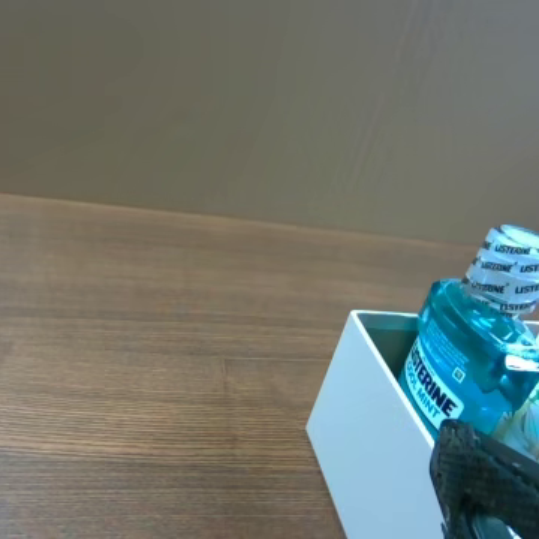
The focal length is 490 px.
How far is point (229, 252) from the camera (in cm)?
54.8
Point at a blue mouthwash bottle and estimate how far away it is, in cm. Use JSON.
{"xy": [472, 373], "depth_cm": 22.8}
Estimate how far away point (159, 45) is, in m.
0.517
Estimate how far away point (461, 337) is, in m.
0.232
